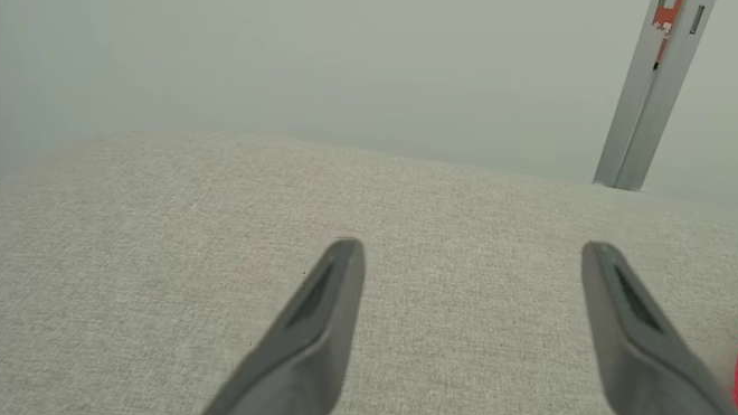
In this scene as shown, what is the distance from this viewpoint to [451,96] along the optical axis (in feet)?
2.45

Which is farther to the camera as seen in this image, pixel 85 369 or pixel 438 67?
pixel 438 67

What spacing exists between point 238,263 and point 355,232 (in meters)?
0.07

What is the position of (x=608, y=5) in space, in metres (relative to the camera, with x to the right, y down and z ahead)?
(0.298, -0.254, 0.654)

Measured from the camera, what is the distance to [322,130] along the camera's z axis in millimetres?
804

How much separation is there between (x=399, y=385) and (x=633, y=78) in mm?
613

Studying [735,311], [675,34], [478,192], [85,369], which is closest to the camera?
[85,369]

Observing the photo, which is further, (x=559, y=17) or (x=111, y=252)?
(x=559, y=17)

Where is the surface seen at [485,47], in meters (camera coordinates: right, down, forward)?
(0.153, -0.210, 0.706)

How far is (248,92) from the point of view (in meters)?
0.80

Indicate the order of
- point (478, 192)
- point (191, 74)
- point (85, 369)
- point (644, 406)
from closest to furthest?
1. point (644, 406)
2. point (85, 369)
3. point (478, 192)
4. point (191, 74)

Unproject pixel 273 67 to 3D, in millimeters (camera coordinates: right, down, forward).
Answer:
(-126, -190, 774)

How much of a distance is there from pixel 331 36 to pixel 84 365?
572 mm

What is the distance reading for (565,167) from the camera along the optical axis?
30.05 inches

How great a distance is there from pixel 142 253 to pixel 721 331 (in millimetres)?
332

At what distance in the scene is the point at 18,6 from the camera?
2.613ft

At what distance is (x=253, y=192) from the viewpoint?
1.279 feet

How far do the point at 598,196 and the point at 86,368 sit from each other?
371mm

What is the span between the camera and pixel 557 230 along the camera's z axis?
1.215 feet

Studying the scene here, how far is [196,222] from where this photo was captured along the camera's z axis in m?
0.36

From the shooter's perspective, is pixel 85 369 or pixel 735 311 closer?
pixel 85 369

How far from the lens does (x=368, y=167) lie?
44.9 cm

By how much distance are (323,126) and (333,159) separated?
34.7 cm
